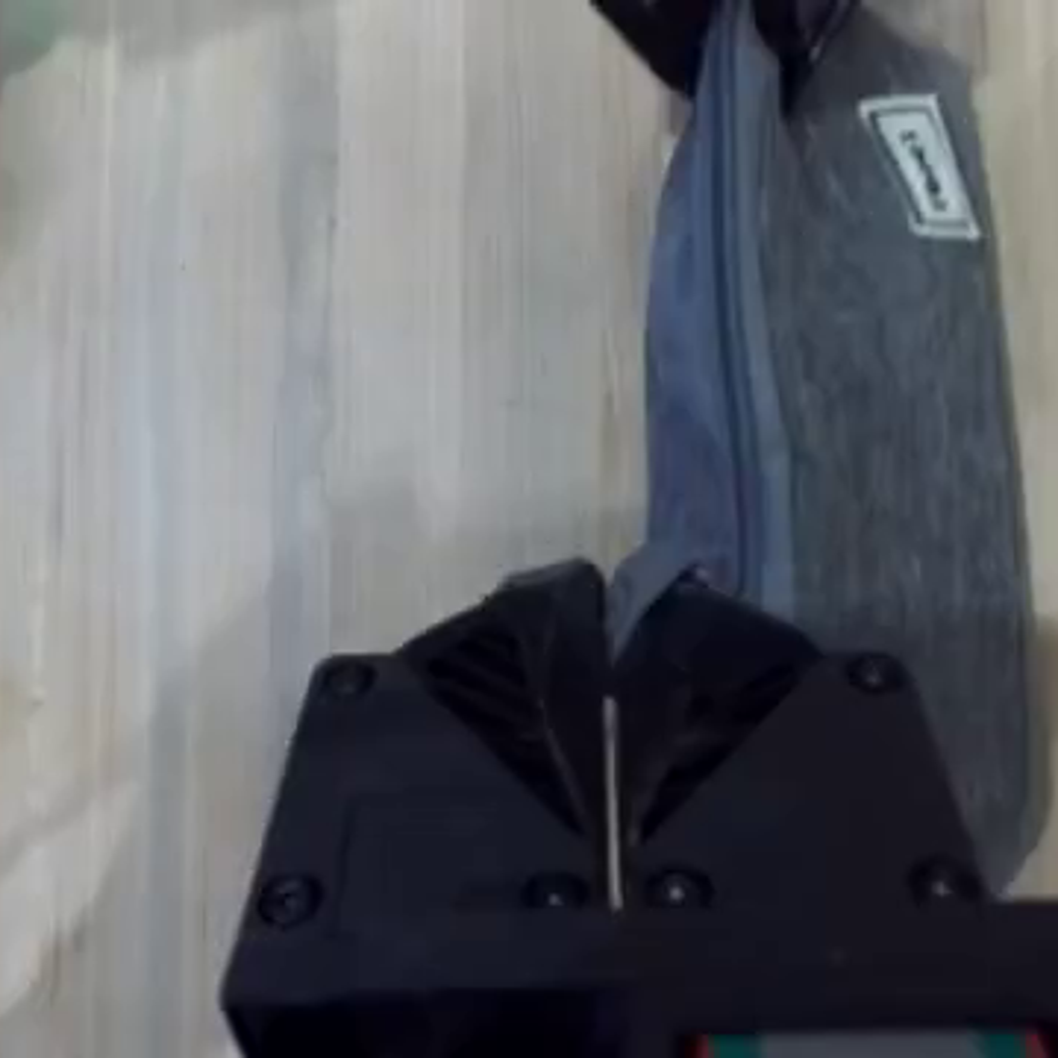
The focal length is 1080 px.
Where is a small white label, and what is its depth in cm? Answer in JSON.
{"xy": [900, 116], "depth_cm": 24.0}
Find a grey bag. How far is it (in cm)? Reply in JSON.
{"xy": [836, 480], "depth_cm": 20.9}
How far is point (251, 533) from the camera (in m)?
0.352
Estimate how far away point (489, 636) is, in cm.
17.3
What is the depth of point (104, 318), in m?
0.376
